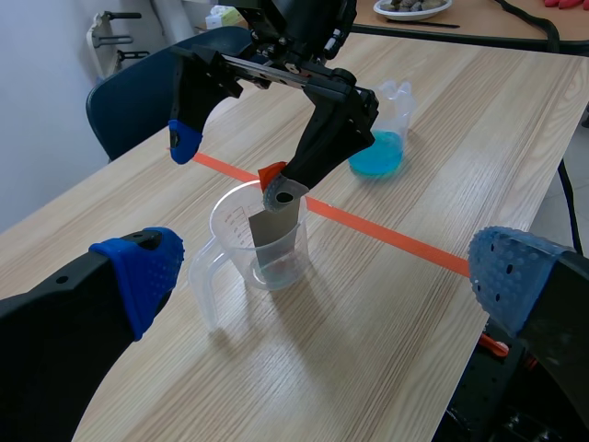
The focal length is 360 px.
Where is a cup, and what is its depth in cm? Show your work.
Location: (272, 266)
Opposite edges: (219, 200), (271, 289)
Size in the image = sqrt((271 - 219)^2 + (289 - 200)^2) = 103 px
True size: about 10.6 cm
Depth = focal length * true size / size in the image = 360 * 10.6 / 103 = 37.0 cm
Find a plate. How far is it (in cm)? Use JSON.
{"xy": [421, 14], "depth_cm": 80.2}
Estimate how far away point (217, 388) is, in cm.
32.2
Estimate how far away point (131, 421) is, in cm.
31.4
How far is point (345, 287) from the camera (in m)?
0.373
